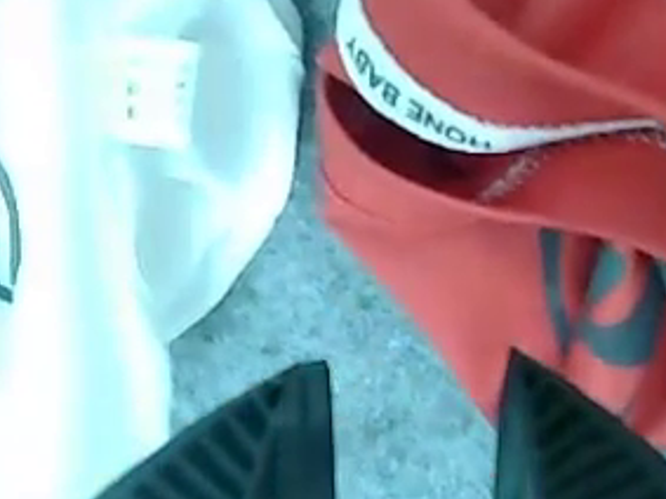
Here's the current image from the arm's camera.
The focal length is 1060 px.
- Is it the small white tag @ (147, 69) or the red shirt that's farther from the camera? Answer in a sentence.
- I think the red shirt.
